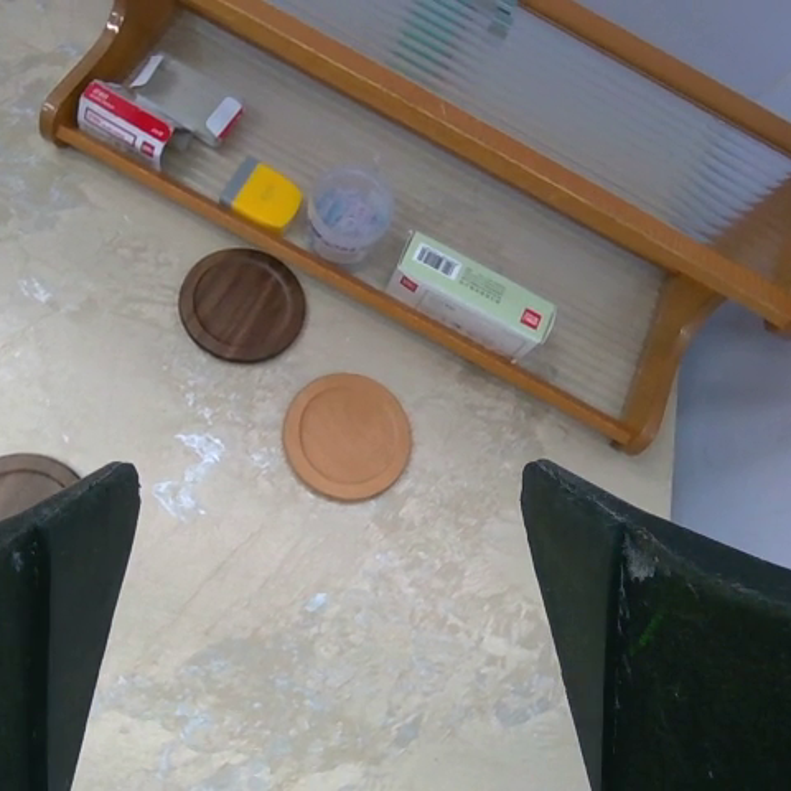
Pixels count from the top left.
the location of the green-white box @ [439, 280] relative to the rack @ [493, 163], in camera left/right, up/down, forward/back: 1.9 cm left, 5.3 cm down and 7.4 cm forward
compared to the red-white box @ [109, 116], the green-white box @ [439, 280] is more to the right in this shot.
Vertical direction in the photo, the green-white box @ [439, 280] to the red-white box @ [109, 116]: up.
